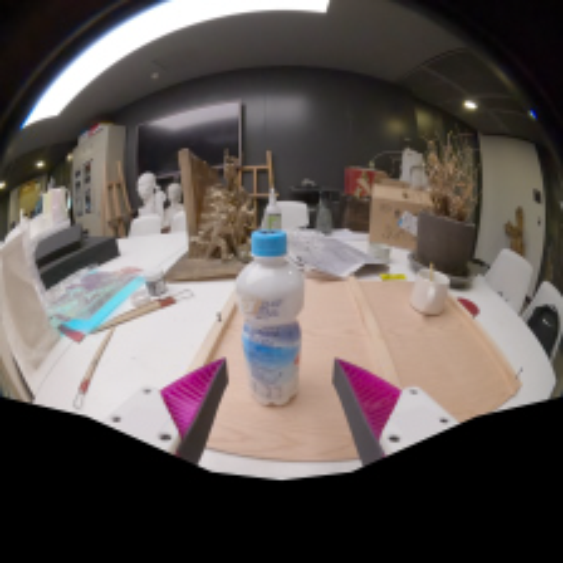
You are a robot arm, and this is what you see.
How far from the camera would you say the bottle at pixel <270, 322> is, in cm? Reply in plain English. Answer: In this image, the depth of the bottle at pixel <270, 322> is roughly 19.0 centimeters.
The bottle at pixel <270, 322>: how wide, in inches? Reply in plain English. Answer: A gripper closing on the bottle at pixel <270, 322> needs an opening of about 1.8 inches.
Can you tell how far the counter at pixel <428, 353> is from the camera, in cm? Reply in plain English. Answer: From the lens, the counter at pixel <428, 353> is about 30.5 centimeters away.
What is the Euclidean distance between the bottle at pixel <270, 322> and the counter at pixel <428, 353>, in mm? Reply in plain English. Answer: The real-world distance between the bottle at pixel <270, 322> and the counter at pixel <428, 353> is approximately 303 millimeters.
